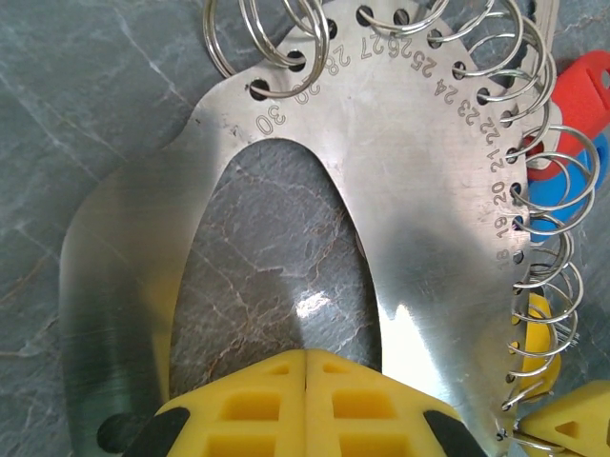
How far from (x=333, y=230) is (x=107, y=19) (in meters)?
0.06

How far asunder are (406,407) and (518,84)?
87 millimetres

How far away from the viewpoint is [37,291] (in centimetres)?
6.8

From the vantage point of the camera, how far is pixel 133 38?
0.07 metres

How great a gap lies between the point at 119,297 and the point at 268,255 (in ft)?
0.10

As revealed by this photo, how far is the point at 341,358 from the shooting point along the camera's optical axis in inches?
3.33

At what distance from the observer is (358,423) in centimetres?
6.0

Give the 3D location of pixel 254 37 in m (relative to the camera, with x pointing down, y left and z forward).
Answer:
(-0.039, 0.009, 0.075)

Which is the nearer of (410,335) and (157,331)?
(157,331)

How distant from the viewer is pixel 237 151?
0.08 m

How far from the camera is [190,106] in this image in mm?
73

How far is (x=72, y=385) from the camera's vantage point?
0.07 meters

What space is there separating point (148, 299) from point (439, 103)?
8.0 cm

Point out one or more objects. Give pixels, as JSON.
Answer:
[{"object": "keyring", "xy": [410, 142]}]

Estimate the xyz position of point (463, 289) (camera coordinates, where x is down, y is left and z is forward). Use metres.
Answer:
(0.016, -0.044, 0.101)

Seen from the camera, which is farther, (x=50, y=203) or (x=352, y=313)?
(x=352, y=313)

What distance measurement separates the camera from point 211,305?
82mm
